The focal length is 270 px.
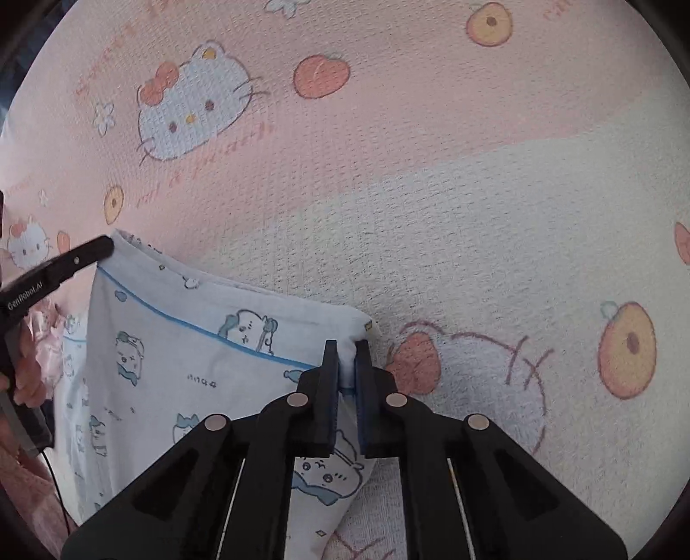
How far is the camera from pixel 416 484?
50 mm

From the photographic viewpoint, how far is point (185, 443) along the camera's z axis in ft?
0.198

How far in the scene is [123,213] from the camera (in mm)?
301

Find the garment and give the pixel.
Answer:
(173, 366)

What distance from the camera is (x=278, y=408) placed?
0.261ft

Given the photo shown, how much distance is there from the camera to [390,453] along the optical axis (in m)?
0.071

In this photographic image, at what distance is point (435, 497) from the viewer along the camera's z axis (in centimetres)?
4.5
